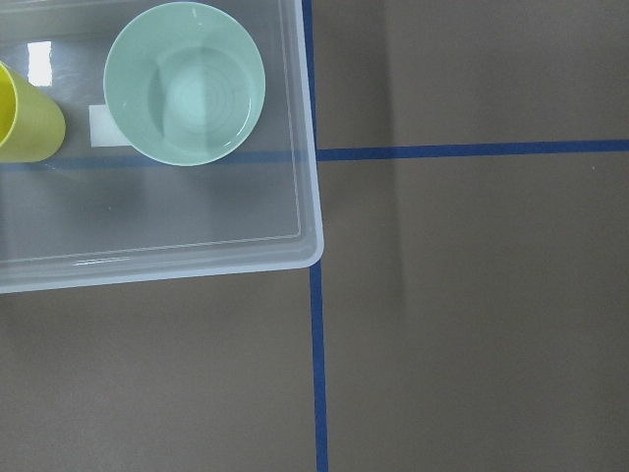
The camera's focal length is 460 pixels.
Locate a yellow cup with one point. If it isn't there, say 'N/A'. (24, 118)
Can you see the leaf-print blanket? No
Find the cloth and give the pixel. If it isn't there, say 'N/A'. N/A
